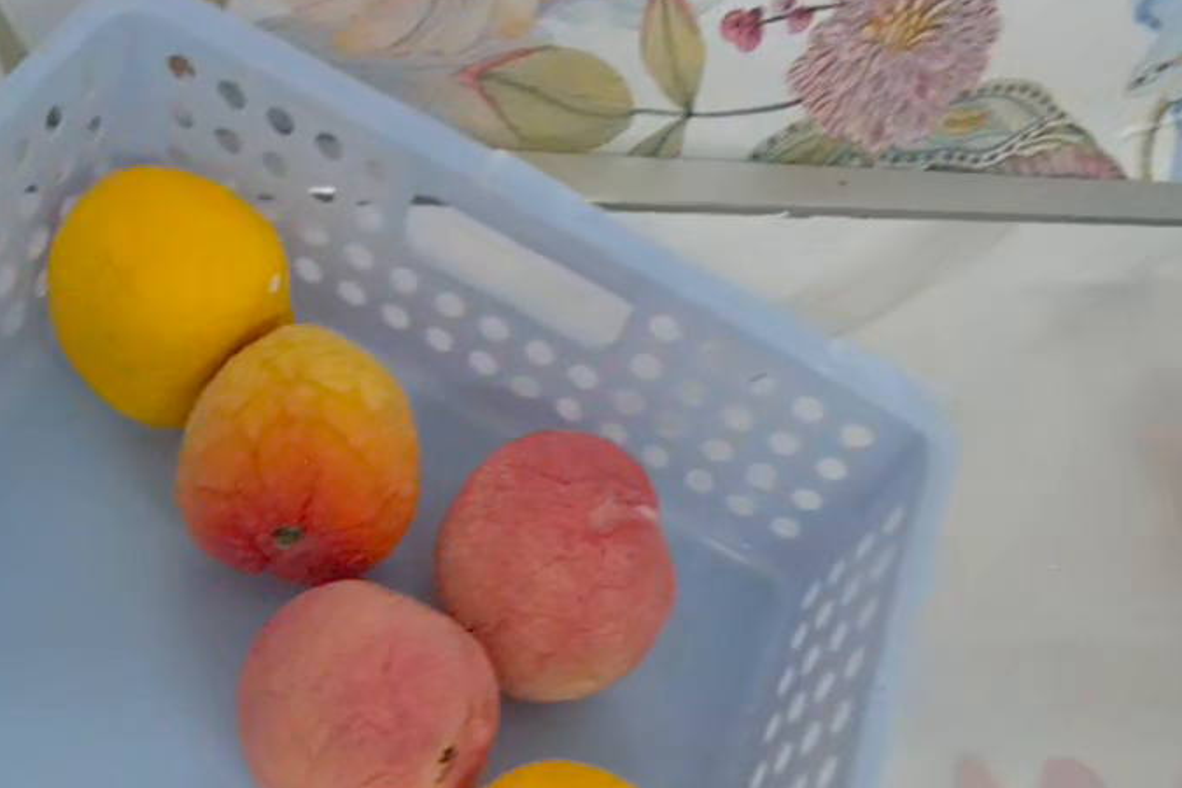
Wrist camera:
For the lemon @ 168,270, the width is 5.8 centimeters.
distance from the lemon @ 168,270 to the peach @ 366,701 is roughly 11.5 centimeters
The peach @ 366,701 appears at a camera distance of 25.8 centimeters.
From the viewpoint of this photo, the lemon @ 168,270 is 29.4 centimeters away.
